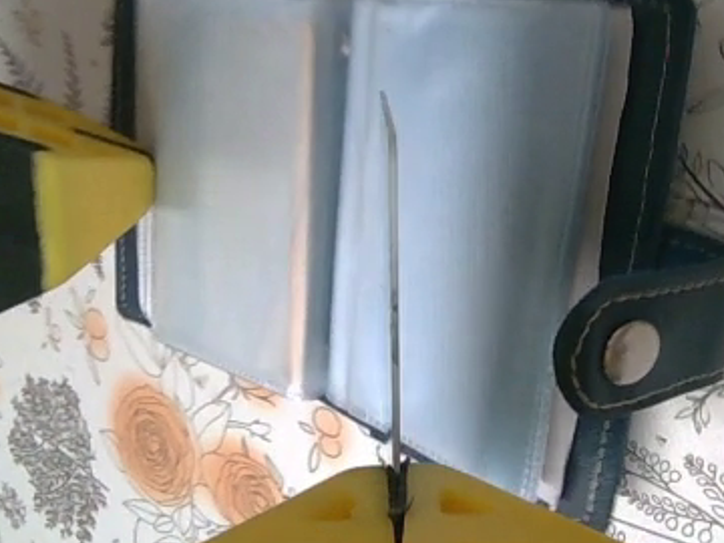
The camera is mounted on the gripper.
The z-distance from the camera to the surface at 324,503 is 83 millimeters.
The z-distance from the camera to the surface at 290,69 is 176 millimeters.
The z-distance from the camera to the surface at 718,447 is 147 millimeters.
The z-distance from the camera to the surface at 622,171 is 138 millimeters.
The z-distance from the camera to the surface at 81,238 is 191 millimeters.
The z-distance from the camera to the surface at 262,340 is 201 millimeters.
